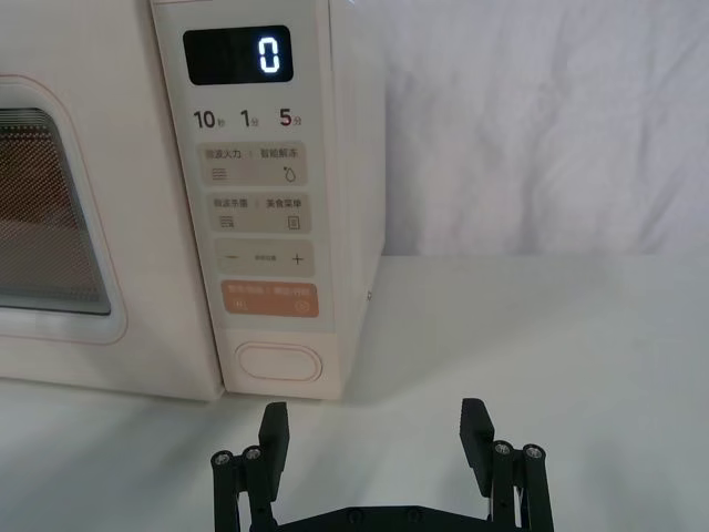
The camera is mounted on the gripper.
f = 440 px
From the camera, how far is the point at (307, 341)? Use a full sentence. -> From the viewpoint of this photo, the point at (307, 341) is 267 millimetres away.
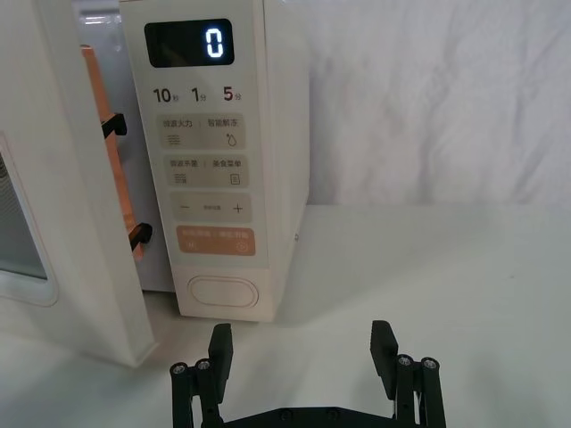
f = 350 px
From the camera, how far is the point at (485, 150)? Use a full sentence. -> From the viewpoint of this photo, the point at (485, 150) is 546 millimetres away.
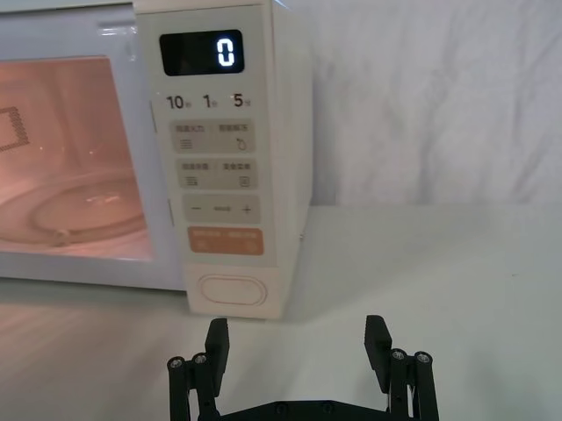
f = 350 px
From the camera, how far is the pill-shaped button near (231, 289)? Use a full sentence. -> From the viewpoint of this photo, the pill-shaped button near (231, 289) is 280 millimetres away.
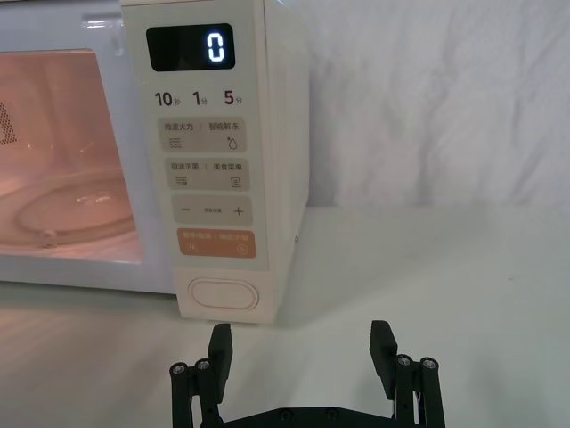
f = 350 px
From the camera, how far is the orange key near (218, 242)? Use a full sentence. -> From the viewpoint of this photo, the orange key near (218, 242) is 257 millimetres away.
